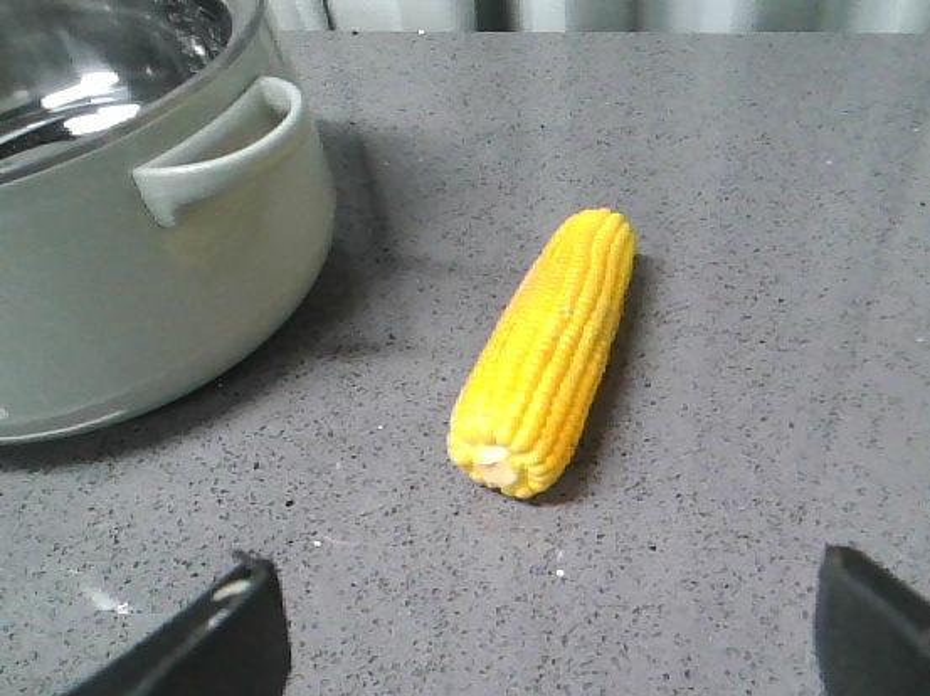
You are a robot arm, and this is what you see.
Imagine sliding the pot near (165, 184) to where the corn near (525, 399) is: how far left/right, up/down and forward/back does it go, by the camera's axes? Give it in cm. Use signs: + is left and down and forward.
[-12.5, 7.5, 2.0]
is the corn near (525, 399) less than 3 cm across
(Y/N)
N
